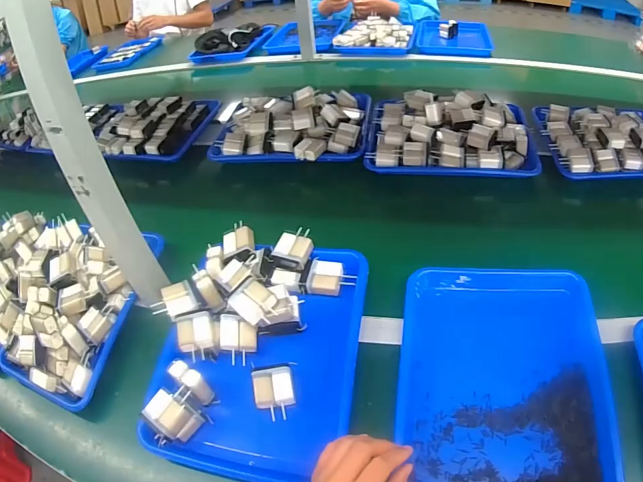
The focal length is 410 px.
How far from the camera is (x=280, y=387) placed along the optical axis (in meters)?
0.46

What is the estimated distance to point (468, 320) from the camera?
19.56 inches

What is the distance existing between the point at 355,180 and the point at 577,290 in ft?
1.48

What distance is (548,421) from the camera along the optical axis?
386 millimetres

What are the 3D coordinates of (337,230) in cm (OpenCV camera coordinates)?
(3.2, -2.1, 83.8)

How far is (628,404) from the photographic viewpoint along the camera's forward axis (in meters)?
0.38

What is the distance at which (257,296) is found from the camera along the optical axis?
488mm

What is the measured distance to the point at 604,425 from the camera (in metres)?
0.35

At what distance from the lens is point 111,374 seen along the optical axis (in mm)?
519

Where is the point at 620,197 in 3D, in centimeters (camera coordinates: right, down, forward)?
(58.0, -7.2, 64.5)

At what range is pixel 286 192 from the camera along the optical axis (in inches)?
32.85

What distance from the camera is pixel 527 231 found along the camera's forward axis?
2.360 ft

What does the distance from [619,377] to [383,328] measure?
0.32 meters

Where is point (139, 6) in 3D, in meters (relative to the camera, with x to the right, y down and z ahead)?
(-1.157, -1.303, 1.967)
